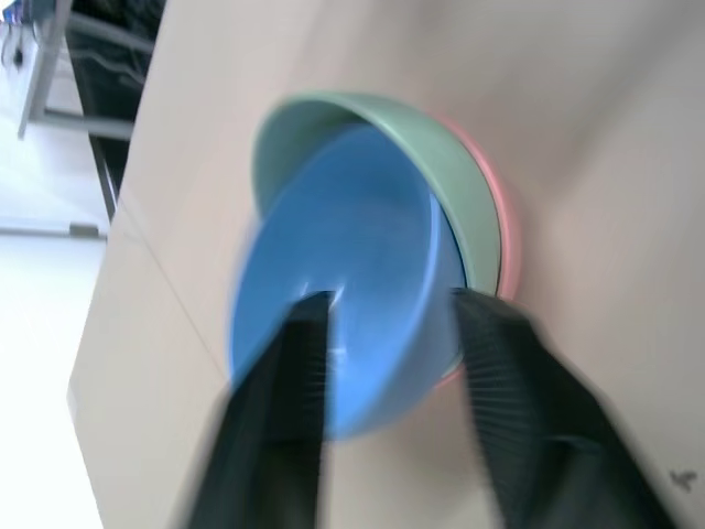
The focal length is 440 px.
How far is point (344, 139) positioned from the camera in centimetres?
20.5

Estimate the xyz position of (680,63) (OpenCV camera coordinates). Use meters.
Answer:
(0.126, -0.078, 0.164)

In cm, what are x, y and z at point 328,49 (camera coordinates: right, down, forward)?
(-1.7, -15.1, 29.8)

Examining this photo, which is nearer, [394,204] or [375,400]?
[375,400]

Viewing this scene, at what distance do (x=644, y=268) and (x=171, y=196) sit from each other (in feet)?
1.47

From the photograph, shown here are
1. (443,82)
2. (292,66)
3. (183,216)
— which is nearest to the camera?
(443,82)

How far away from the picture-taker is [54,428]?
765mm

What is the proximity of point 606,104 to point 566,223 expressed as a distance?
5.2cm

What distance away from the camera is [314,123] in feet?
0.67

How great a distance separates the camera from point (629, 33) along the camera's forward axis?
0.574 feet

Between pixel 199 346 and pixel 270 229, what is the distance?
0.24 metres

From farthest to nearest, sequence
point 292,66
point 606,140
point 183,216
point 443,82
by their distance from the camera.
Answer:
point 183,216
point 292,66
point 443,82
point 606,140

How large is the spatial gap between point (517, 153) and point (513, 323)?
0.15 m

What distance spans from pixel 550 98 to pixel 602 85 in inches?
0.84

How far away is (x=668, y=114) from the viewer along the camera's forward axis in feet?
0.55

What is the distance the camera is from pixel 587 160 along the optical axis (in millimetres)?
186

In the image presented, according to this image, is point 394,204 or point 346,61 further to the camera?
point 346,61

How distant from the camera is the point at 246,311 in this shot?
0.766ft

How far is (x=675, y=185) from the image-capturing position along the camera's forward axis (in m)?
0.17

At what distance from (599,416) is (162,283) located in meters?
0.50

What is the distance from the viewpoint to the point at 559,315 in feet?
0.63

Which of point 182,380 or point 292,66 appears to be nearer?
point 292,66

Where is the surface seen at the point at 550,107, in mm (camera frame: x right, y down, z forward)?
(90, -73, 196)
